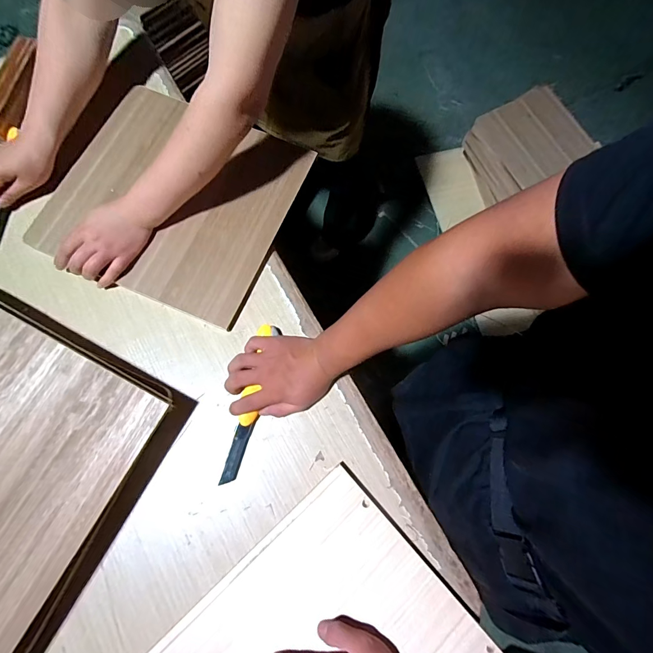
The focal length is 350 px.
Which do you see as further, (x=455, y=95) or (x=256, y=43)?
(x=455, y=95)

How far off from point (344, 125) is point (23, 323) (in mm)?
816

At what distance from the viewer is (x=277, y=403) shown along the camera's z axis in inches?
18.97

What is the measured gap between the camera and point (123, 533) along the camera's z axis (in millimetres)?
465

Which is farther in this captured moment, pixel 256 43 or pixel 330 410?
pixel 330 410

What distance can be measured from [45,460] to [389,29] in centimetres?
212.2

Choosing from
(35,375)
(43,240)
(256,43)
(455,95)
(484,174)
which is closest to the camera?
(256,43)

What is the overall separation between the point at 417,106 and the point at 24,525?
2.143 m

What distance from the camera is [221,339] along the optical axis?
0.539m

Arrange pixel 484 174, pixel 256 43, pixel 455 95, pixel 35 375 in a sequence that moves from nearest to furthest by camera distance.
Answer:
pixel 256 43 < pixel 35 375 < pixel 484 174 < pixel 455 95

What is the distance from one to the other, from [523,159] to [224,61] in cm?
134.5

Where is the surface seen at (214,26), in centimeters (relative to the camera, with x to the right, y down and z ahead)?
(-12.6, -33.9, 39.4)

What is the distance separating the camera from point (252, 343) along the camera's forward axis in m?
0.504

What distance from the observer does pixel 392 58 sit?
175.1cm

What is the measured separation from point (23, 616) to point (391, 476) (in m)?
0.454

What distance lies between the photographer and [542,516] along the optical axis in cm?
28.7

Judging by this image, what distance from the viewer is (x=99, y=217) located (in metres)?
0.507

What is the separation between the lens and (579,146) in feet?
4.400

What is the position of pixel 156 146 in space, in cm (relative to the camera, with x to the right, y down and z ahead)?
(-29.2, -30.8, 59.8)

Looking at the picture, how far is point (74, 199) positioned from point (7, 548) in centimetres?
49.1

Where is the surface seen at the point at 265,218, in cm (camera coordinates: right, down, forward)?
(-10.2, -18.1, 58.4)

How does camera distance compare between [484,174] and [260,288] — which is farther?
[484,174]

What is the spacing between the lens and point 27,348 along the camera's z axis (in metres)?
0.460
